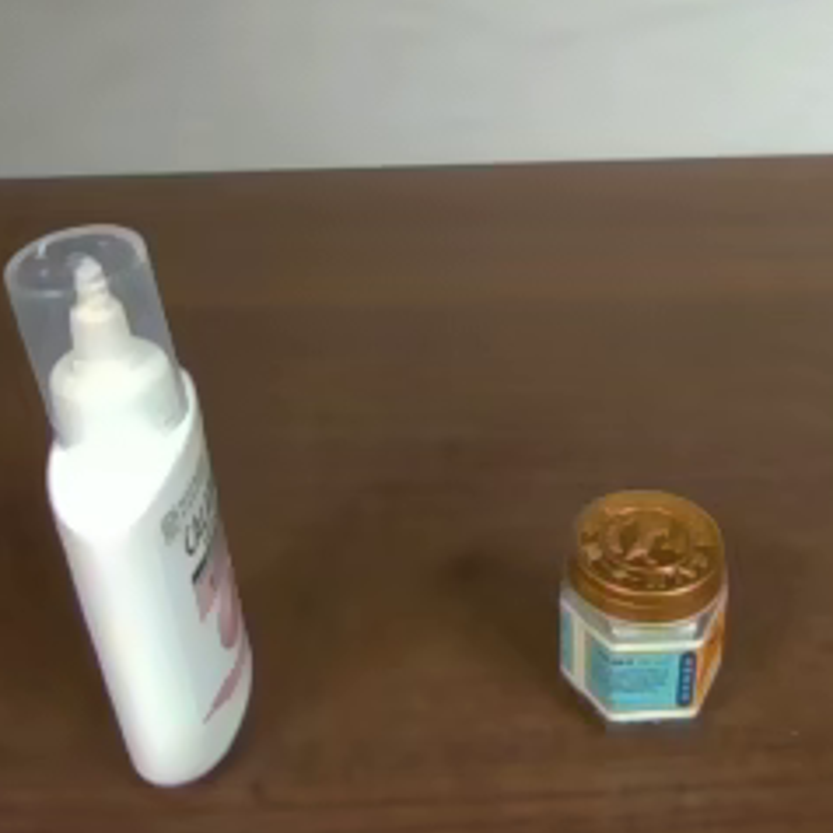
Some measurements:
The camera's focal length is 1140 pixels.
1. Which border of the image, left or right, is nearer to the jar?
A. right
B. left
A.
2. Say someone nudges the jar straight toward the middle of the picture. Would it slide right or left?
A. right
B. left
B.
3. On which side should I place a label so it stays clear of the bottle at pixel (131, 477), right or left?
A. right
B. left
A.
4. Where, left or right, would the bottle at pixel (131, 477) be in a left-right mirrored copy of the picture?
A. right
B. left
A.
